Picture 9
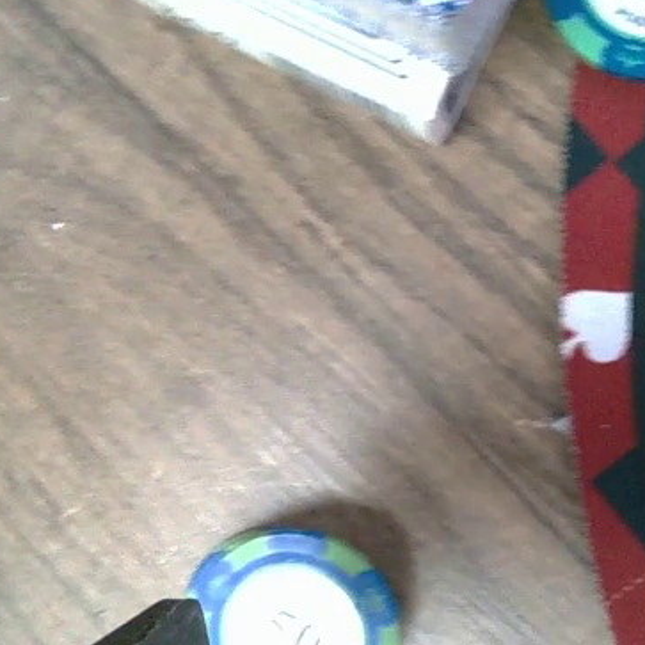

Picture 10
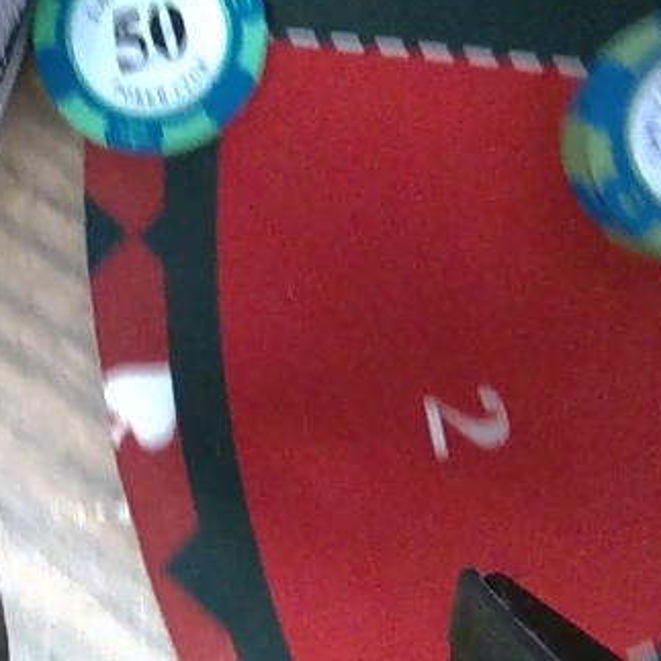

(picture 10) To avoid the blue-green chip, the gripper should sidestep right.
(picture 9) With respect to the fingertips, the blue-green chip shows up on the right side of the frame.
